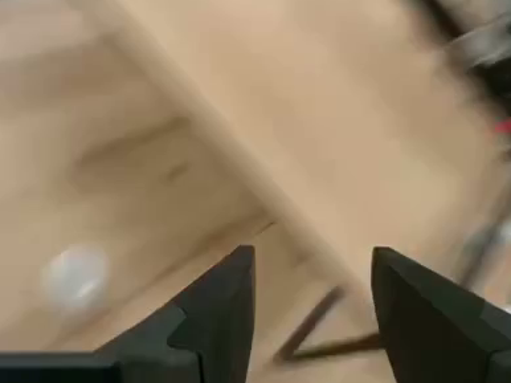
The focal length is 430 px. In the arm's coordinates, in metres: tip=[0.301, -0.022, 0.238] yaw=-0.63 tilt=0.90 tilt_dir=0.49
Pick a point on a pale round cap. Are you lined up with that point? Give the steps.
Pale round cap: pixel (76, 276)
Spot straight below the gripper: (129, 343)
Gap right in the image: about -0.043 m
Gap up in the image: about 0.043 m
Image right, in the arm's axes = (cos(yaw), sin(yaw)) = (cos(-0.63), sin(-0.63)) = (0.808, -0.589)
Image up, in the arm's axes = (-sin(yaw), cos(yaw)) = (0.589, 0.808)
Move = gap right * image right + gap up * image up = -0.043 * (0.808, -0.589) + 0.043 * (0.589, 0.808) = (-0.009, 0.060) m
Target = tip + move = (0.301, -0.022) + (-0.009, 0.060) = (0.292, 0.038) m
Distance to move = sqrt((-0.009)^2 + 0.060^2) = 0.061 m
Lined up (within 0.02 m)? 0.061 >= 0.02, so no
